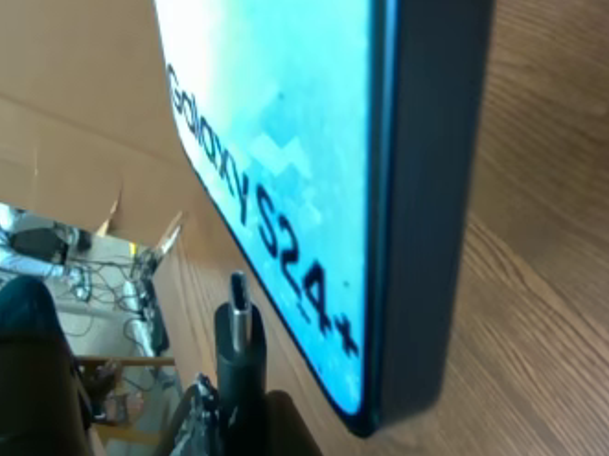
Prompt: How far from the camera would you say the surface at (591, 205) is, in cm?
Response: 42.7 cm

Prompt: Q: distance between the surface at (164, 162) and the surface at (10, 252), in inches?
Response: 110.7 in

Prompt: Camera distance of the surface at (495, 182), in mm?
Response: 492 mm

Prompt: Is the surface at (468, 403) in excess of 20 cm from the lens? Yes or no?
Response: Yes

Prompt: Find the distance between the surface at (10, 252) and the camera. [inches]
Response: 127.5 in

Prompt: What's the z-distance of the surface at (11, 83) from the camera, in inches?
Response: 27.9 in

